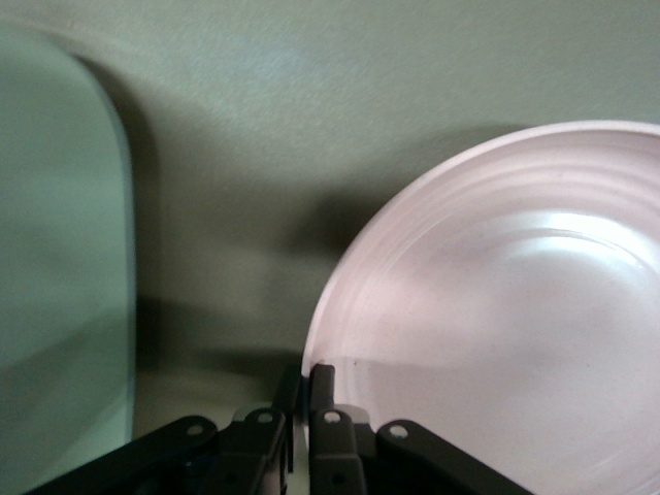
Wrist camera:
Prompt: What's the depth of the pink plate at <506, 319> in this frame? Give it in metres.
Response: about 0.170 metres

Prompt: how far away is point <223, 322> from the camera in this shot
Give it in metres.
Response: about 0.178 metres

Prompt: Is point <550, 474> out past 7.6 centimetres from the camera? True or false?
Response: true

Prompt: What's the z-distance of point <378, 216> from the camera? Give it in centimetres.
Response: about 15.4 centimetres

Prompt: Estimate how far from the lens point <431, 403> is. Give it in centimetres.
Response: about 17.7 centimetres

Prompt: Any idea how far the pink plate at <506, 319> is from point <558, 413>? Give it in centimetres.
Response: about 5.1 centimetres

